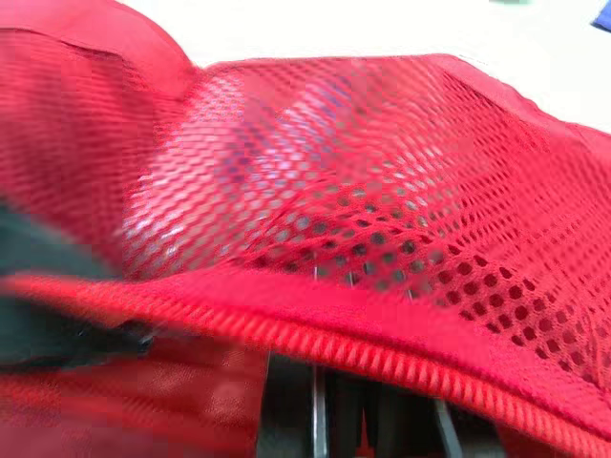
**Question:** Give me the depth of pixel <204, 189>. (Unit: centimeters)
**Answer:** approximately 10.0 centimeters

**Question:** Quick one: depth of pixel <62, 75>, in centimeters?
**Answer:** approximately 10.8 centimeters

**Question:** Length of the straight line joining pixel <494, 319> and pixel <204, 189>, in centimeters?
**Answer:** approximately 7.7 centimeters

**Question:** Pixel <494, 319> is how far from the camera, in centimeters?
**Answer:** approximately 7.5 centimeters

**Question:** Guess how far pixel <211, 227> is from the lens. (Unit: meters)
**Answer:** approximately 0.092 meters

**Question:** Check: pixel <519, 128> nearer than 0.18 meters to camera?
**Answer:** yep

